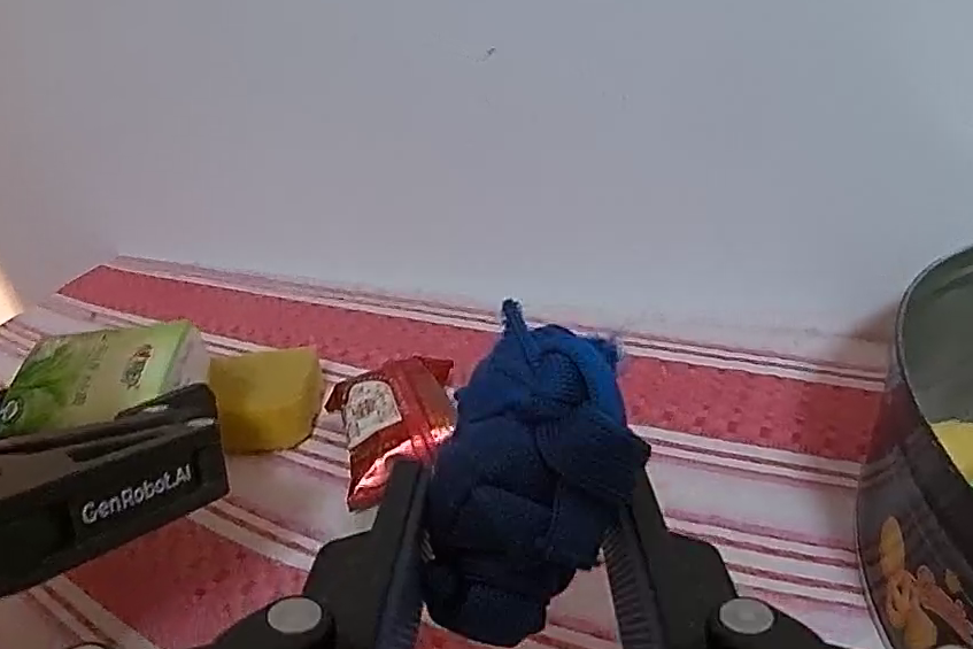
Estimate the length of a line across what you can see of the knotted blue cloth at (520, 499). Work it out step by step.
Real span ≈ 5.5 cm
Edges: (463, 634), (590, 336)
Apparent span = sqrt((590 - 463)^2 + (634 - 336)^2) = 324 px
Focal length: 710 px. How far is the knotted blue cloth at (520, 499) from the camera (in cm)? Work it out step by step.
Depth = focal length * real span / apparent span = 710 * 5.5 / 324 = 12.1 cm
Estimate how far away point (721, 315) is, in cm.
34.8
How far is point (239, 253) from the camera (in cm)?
47.2
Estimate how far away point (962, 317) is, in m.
0.25
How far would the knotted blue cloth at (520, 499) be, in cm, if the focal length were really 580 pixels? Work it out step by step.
Depth = focal length * real span / apparent span = 580 * 5.5 / 324 = 9.8 cm
